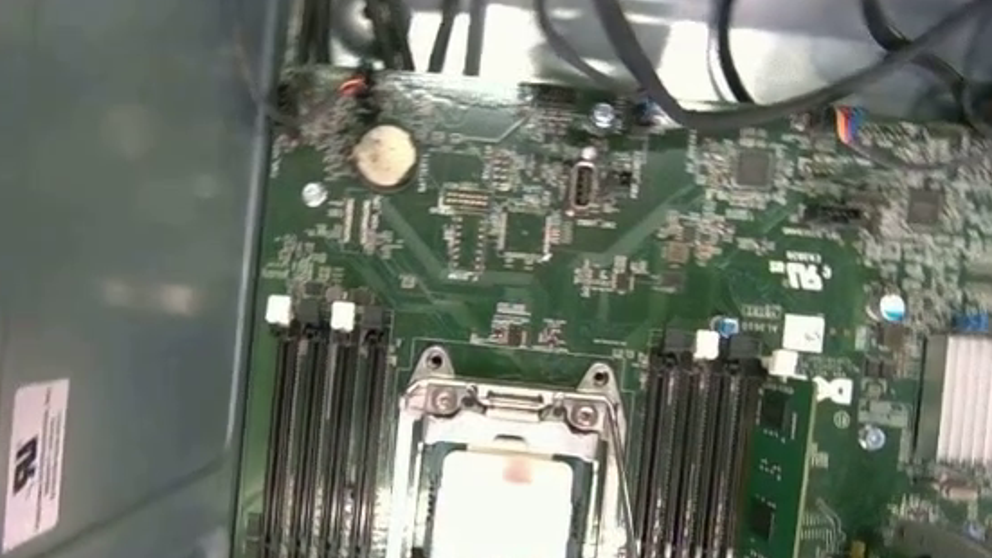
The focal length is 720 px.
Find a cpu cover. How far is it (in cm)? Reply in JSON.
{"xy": [501, 407], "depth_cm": 23.5}
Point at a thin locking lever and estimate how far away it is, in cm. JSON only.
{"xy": [629, 513], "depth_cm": 23.8}
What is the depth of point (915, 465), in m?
0.237
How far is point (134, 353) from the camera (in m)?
0.168
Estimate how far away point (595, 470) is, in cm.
23.5
